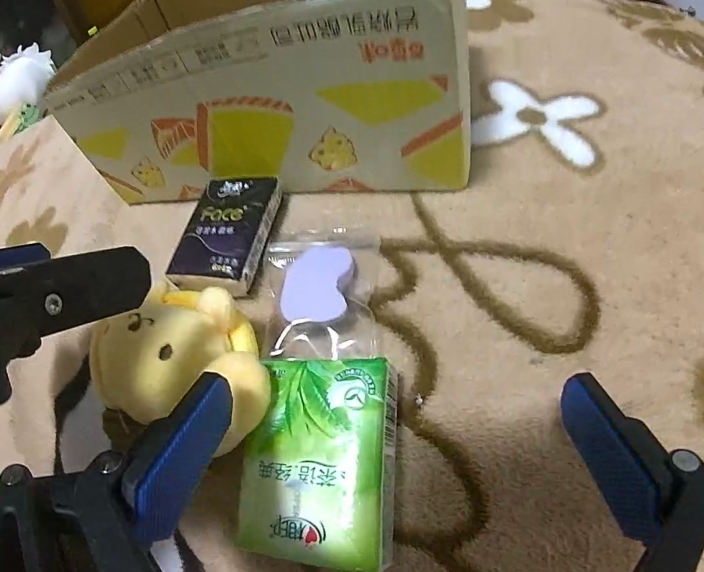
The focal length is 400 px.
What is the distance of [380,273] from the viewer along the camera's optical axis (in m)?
0.182

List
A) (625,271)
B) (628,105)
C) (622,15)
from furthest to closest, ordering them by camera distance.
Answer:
(622,15), (628,105), (625,271)

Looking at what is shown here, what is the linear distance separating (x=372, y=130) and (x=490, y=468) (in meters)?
0.148

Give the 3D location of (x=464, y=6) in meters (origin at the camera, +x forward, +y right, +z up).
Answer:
(0.118, 0.039, 0.103)

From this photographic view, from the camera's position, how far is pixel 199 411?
9.2 centimetres

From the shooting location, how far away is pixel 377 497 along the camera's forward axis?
0.114 meters

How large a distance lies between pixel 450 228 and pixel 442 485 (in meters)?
0.115

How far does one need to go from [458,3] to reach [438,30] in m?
0.013

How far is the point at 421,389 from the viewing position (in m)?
0.152

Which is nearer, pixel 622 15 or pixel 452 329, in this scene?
pixel 452 329

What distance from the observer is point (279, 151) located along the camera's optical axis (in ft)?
0.625

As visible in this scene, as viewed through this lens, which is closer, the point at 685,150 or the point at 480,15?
the point at 685,150

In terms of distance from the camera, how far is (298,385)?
0.451 ft

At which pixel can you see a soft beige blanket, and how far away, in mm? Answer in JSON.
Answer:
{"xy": [658, 234], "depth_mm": 151}

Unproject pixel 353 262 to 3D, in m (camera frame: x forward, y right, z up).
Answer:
(0.181, 0.001, 0.010)

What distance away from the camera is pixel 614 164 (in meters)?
0.175

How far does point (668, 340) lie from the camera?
0.423 feet

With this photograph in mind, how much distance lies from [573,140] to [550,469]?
17.3 centimetres
